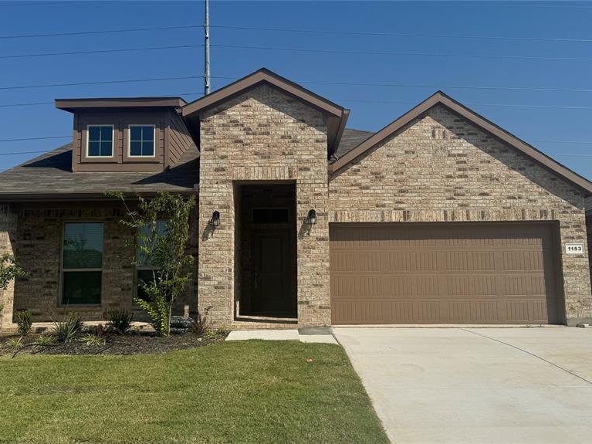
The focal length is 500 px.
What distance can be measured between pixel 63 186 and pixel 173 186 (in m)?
2.68

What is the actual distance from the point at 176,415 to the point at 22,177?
9995 mm

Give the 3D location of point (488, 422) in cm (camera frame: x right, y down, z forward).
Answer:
(195, 203, 507)

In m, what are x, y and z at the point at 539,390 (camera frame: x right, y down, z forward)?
(3.02, 2.09, 6.21)

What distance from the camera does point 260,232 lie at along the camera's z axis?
44.4 ft

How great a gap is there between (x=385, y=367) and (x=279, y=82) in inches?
270

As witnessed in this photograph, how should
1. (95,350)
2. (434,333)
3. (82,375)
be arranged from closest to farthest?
(82,375)
(95,350)
(434,333)

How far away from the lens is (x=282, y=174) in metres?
11.2

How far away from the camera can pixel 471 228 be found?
11843 mm

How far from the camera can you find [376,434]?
15.3 feet

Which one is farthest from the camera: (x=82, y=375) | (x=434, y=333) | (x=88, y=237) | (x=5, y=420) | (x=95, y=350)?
(x=88, y=237)

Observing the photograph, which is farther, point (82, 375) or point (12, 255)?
point (12, 255)

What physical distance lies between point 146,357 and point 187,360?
76 centimetres

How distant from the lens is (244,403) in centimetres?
545

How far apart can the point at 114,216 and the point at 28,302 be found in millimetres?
2895

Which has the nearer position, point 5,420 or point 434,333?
point 5,420

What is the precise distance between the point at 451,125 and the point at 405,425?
8.69 meters

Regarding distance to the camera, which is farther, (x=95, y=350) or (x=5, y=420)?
(x=95, y=350)

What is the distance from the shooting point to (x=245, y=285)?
1329cm

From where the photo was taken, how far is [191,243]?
11947 mm

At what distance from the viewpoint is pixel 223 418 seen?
4.99m

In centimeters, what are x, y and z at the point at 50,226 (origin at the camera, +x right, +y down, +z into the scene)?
(-604, 11, 1237)

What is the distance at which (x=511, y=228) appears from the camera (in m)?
11.9
